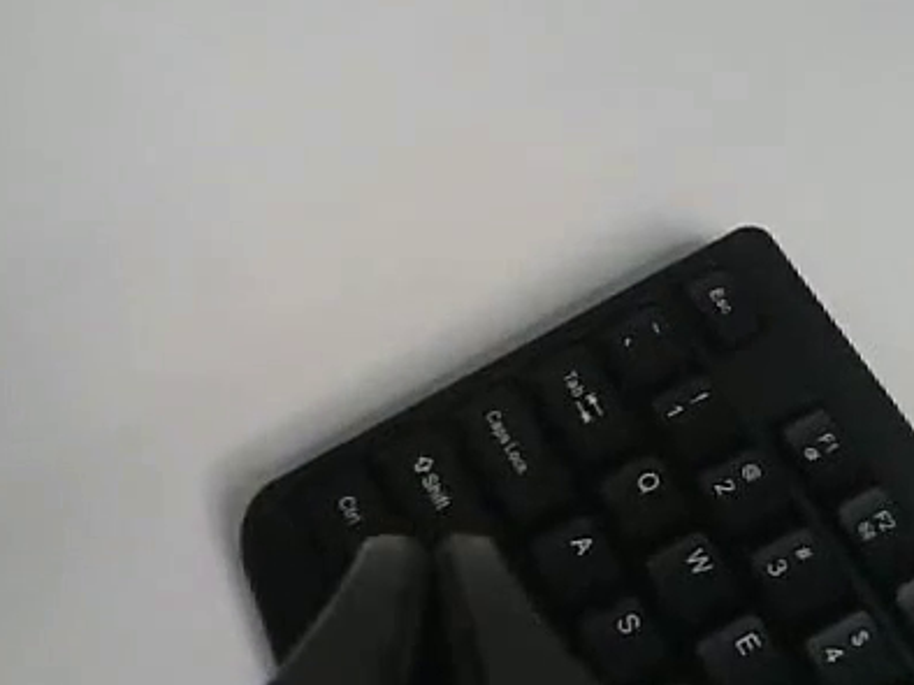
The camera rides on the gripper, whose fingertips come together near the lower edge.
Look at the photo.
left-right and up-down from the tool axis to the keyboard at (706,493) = right by 6.1 centimeters / down by 3.7 centimeters
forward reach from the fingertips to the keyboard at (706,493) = 11.5 centimeters
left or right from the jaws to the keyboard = right
